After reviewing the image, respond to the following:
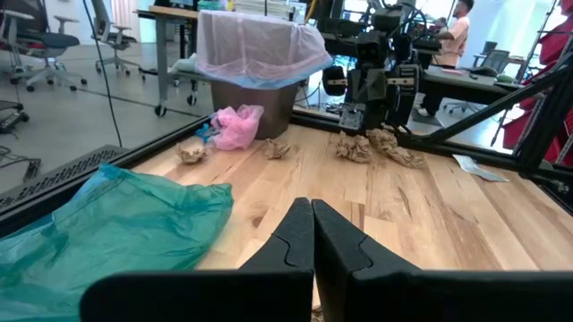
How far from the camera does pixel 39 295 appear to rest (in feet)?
0.762

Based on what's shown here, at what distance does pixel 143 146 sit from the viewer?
517 millimetres

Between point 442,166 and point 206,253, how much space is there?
0.551m

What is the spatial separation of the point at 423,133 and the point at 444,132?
0.245 feet

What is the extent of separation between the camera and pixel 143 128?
2.597 metres

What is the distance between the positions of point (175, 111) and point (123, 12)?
9.150ft

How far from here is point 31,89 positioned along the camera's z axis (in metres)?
3.369

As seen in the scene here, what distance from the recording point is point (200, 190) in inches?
14.71

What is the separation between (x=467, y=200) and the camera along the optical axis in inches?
19.73

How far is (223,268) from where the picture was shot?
0.979ft

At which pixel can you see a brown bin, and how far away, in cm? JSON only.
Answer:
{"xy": [260, 106], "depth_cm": 58.8}

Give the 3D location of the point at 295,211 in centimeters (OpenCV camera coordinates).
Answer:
(0.2, 1.5, 9.1)

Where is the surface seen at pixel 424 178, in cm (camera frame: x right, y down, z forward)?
(26.8, 2.8, 57.0)

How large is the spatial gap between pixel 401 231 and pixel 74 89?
4255 millimetres

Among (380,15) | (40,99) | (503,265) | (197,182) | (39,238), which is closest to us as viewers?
(39,238)

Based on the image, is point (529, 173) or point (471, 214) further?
point (529, 173)

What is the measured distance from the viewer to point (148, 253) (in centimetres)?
28.5

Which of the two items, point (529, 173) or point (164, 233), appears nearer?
point (164, 233)
